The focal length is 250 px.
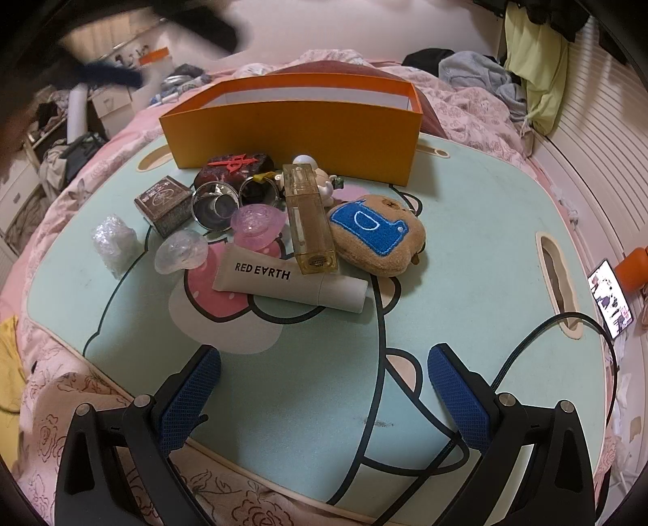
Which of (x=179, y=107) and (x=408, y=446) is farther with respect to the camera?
(x=179, y=107)

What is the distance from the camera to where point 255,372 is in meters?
0.109

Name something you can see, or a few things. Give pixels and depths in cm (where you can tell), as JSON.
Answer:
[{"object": "white Red Earth tube", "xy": [292, 283], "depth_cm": 12.0}, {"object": "small patterned box", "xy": [164, 204], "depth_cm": 15.6}, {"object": "clear yellow bottle", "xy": [310, 219]}, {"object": "dark red-marked case", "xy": [235, 166], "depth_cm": 16.6}, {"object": "brown plush pouch", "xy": [375, 235], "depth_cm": 11.9}, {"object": "dark cable", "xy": [518, 349]}]

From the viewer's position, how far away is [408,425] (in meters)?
0.093

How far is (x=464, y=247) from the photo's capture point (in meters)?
0.153

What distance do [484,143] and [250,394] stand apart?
59.8 centimetres

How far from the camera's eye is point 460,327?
0.394ft

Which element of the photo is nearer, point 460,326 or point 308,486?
point 308,486

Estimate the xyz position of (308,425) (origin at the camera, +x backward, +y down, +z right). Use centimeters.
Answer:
(-9.5, 6.5, -0.6)

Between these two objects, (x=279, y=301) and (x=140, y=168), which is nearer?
(x=279, y=301)

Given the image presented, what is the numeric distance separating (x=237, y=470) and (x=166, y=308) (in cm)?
10.0

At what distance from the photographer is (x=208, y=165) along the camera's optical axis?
170 millimetres

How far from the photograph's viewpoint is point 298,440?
91 millimetres

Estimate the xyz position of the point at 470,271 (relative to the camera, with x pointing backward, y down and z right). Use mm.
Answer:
(-141, -2, 95)

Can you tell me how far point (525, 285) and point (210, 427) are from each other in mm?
210

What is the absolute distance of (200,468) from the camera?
0.078 meters

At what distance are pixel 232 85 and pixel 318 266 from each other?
29.4 centimetres

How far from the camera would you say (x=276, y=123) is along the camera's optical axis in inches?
6.42
